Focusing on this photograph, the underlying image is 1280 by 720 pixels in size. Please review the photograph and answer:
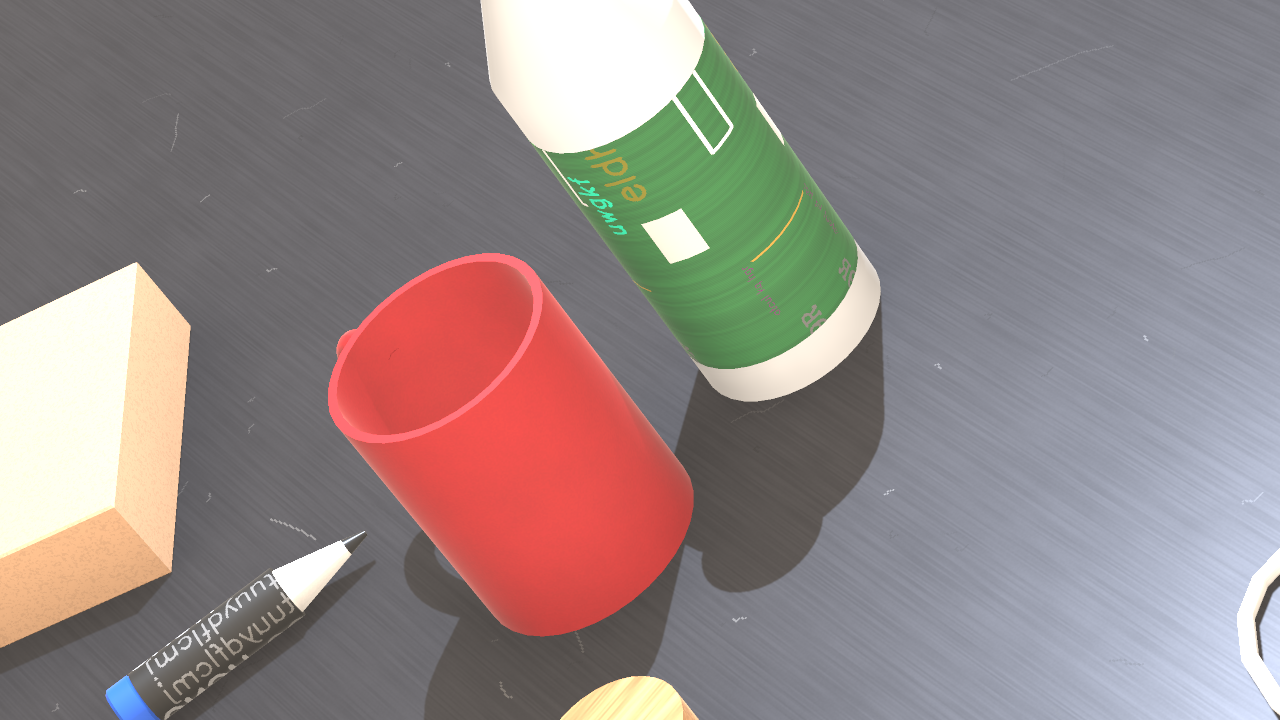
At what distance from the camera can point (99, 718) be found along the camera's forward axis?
1380 millimetres

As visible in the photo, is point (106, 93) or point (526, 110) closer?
point (526, 110)

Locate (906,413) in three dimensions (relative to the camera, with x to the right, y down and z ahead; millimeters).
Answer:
(77, 16, 1280)

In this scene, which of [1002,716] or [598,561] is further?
[598,561]

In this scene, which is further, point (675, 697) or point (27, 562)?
point (27, 562)

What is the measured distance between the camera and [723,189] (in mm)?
1268

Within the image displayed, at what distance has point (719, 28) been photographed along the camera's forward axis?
146.4 centimetres

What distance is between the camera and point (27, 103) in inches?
65.66

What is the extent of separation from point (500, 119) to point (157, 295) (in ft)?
0.427

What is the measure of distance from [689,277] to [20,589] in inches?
10.58

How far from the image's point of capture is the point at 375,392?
129.2 cm

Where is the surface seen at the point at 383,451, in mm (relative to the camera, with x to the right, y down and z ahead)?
(-73, 26, 1248)

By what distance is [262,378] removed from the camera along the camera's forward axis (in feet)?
4.796

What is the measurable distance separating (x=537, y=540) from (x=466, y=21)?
33.1 cm

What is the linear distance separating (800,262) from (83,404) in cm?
27.7

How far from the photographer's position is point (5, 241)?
5.272 feet

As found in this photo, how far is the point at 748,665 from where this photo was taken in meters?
1.240
